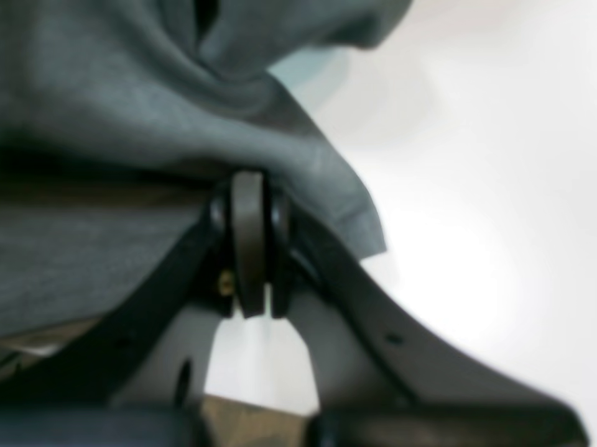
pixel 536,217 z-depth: 127 mm.
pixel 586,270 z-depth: 133 mm.
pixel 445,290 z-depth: 127 mm.
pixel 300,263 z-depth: 85 mm.
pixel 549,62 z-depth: 120 mm.
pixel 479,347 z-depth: 133 mm.
